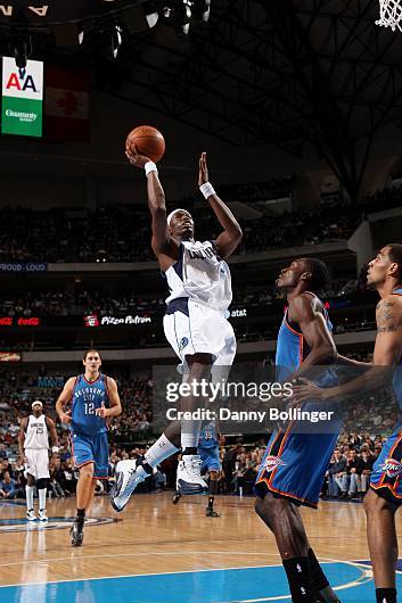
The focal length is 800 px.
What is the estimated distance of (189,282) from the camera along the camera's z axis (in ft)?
15.7

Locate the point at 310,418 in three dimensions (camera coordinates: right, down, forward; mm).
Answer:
(614, 655, 4489)

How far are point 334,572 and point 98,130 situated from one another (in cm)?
3235

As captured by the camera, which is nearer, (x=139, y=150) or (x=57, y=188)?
(x=139, y=150)

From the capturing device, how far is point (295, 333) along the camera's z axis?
4670 millimetres

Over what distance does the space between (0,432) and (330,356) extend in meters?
23.9

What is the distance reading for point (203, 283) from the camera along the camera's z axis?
4.80m

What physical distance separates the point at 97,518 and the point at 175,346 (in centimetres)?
922

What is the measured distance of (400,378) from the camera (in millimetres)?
4187

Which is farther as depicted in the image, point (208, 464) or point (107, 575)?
point (107, 575)

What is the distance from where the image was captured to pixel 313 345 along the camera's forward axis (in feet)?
14.7

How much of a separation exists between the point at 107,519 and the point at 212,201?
9058mm

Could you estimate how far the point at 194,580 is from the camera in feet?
21.4

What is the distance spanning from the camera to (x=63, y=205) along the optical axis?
39134 mm

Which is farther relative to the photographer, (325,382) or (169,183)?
(169,183)

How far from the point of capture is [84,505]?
8.90m

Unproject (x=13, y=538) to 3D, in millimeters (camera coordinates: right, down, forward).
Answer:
(-2319, 2929, 9921)

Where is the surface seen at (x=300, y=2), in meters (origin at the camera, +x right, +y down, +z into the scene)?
(3.29, -9.92, 26.20)

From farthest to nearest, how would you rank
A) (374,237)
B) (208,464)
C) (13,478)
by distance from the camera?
(374,237) > (13,478) > (208,464)

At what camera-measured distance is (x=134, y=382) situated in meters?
35.7

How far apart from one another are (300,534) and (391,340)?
47.7 inches

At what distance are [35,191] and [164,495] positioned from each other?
22628mm

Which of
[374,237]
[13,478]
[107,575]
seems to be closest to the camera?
[107,575]
